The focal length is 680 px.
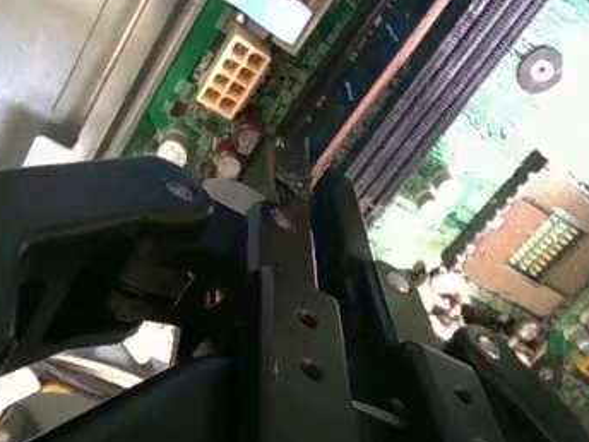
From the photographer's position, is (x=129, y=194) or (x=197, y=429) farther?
(x=129, y=194)

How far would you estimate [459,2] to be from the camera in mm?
160

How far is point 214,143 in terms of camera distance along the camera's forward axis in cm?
17.4

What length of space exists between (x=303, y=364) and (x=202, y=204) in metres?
0.038

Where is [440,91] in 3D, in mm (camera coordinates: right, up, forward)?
(36, 32, 170)

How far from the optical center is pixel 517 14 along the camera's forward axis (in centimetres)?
16.1

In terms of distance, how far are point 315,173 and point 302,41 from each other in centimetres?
3.2

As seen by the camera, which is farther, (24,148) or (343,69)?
(24,148)

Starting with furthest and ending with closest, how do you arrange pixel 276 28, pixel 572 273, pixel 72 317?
pixel 572 273 → pixel 276 28 → pixel 72 317

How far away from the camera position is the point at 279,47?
159 mm

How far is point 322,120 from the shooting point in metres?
0.156

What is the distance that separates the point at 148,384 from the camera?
79 millimetres

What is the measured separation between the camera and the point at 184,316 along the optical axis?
0.362 ft

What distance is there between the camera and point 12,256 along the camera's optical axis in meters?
0.078

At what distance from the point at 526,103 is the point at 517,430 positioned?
102mm

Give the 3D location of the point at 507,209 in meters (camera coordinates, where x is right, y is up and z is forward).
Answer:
(0.060, 0.003, 0.193)

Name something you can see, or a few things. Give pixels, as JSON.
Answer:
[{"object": "ram", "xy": [447, 2]}]
